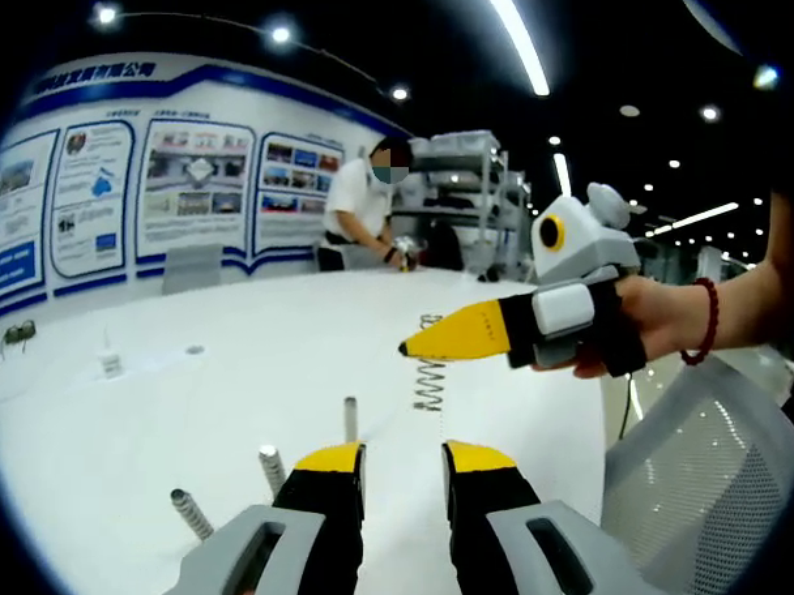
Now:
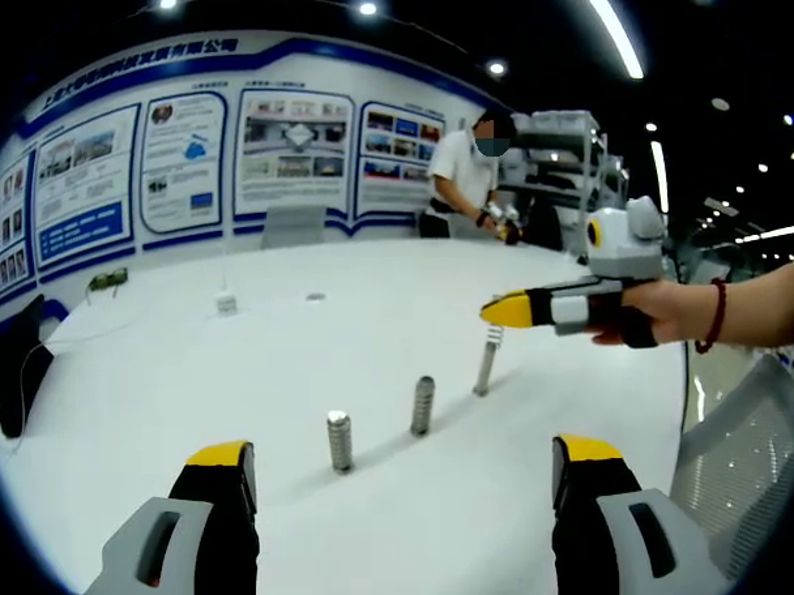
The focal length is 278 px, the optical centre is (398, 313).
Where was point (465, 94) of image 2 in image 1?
[366, 122]
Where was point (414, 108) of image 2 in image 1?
[314, 138]
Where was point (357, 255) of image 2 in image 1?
[246, 297]
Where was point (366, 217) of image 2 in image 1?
[264, 253]
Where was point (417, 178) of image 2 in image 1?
[314, 210]
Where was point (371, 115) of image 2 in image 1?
[271, 147]
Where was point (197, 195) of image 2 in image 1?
[102, 235]
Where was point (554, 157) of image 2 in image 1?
[454, 178]
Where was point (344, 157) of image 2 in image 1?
[242, 192]
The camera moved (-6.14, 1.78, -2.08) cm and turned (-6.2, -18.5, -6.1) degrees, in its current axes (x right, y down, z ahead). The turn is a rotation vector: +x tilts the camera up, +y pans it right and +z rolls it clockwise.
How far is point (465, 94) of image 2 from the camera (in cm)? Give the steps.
Match in image 1: (366, 122)
Lens distortion: too large to triangulate
Depth ≈ 235.7 cm
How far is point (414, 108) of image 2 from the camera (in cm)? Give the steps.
Match in image 1: (314, 138)
Lens distortion: too large to triangulate
Depth ≈ 214.3 cm
